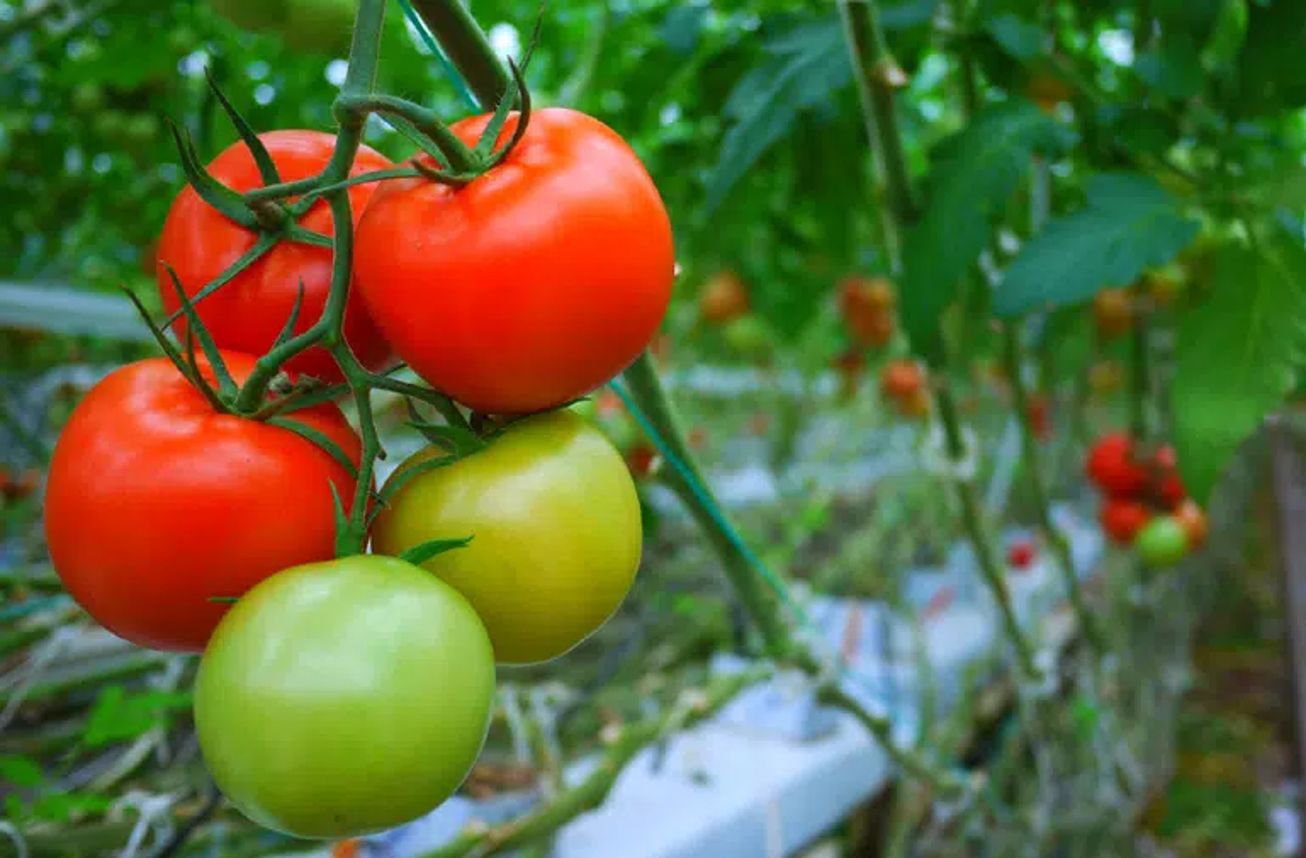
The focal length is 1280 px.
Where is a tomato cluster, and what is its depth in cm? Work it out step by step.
Pixel: (296, 471)
Edge pixels: (214, 777), (556, 109)
Span in the image = sqrt((556 - 214)^2 + (777 - 109)^2) = 750 px
Physical span ≈ 18.2 cm
Depth = focal length * physical span / span in the image = 1280 * 18.2 / 750 = 31.1 cm
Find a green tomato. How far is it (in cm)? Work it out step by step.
Pixel: (345, 695)
Edge pixels: (206, 760), (484, 631)
Span in the image = sqrt((484 - 206)^2 + (760 - 631)^2) = 306 px
Physical span ≈ 6.8 cm
Depth = focal length * physical span / span in the image = 1280 * 6.8 / 306 = 28.4 cm
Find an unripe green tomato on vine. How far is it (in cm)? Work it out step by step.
Pixel: (525, 532)
Edge pixels: (393, 481), (634, 573)
Span in the image = sqrt((634 - 393)^2 + (573 - 481)^2) = 258 px
Physical span ≈ 6.7 cm
Depth = focal length * physical span / span in the image = 1280 * 6.7 / 258 = 33.2 cm
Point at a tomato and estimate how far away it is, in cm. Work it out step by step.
Pixel: (522, 267)
Edge pixels: (382, 328), (661, 206)
Span in the image = sqrt((661 - 382)^2 + (328 - 206)^2) = 305 px
Physical span ≈ 7.4 cm
Depth = focal length * physical span / span in the image = 1280 * 7.4 / 305 = 31.1 cm
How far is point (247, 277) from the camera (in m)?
0.33
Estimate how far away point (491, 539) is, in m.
0.33
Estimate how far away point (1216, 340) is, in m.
0.48
